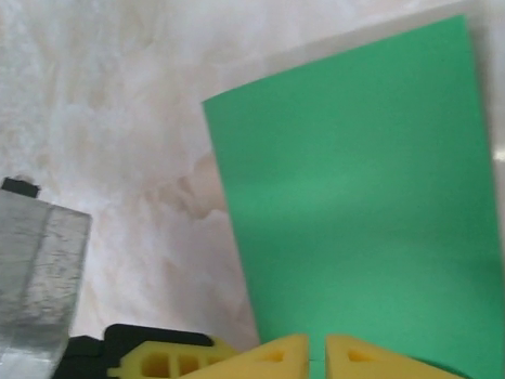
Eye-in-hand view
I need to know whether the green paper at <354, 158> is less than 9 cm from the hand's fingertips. Yes
